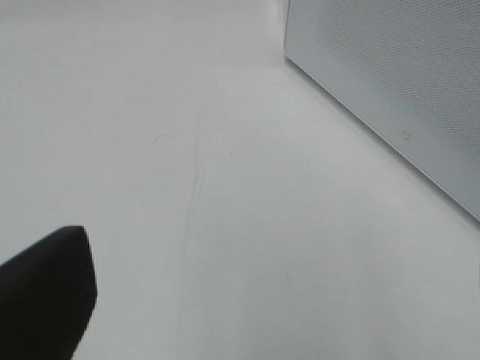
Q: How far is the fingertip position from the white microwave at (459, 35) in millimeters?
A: 288
